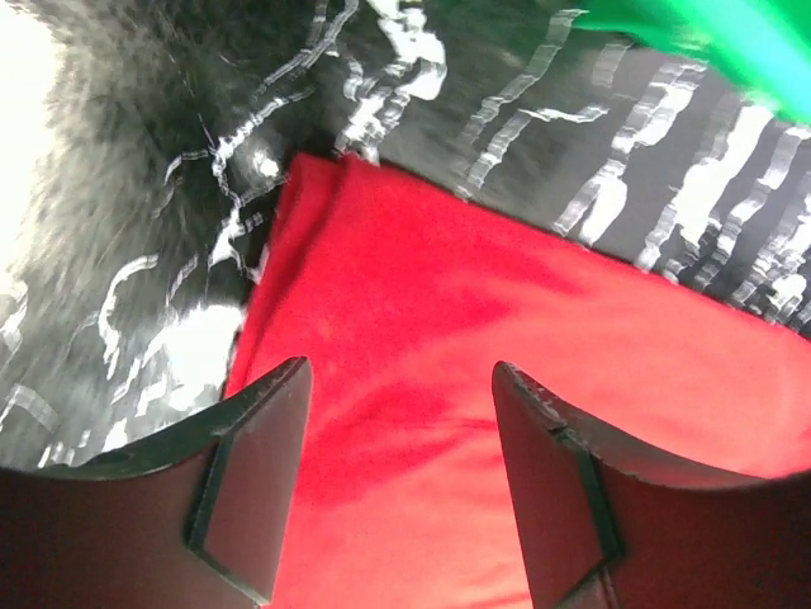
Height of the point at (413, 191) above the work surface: 0.0 centimetres
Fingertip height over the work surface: 3.5 centimetres
